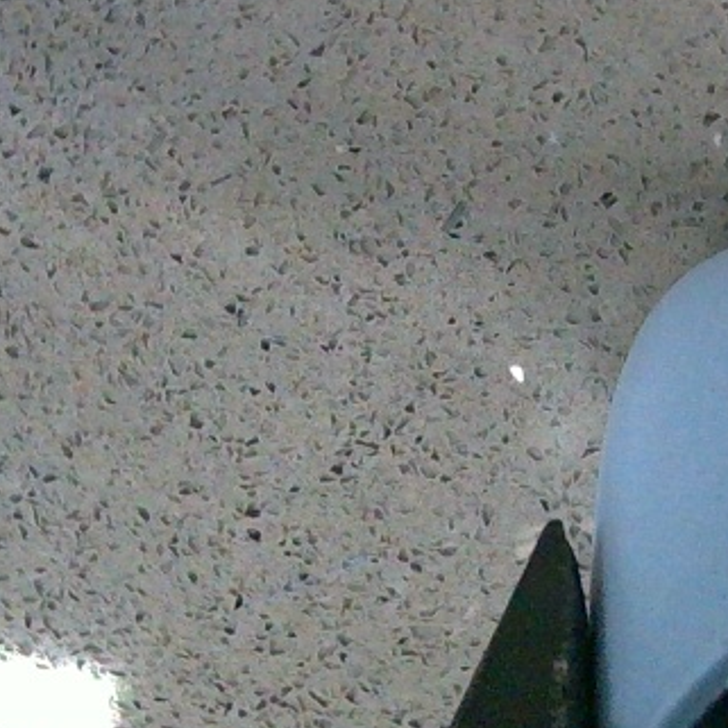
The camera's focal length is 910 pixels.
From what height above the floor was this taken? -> about 18.6 cm
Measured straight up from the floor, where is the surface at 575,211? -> about 0.0 cm
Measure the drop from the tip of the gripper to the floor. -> about 8.6 cm
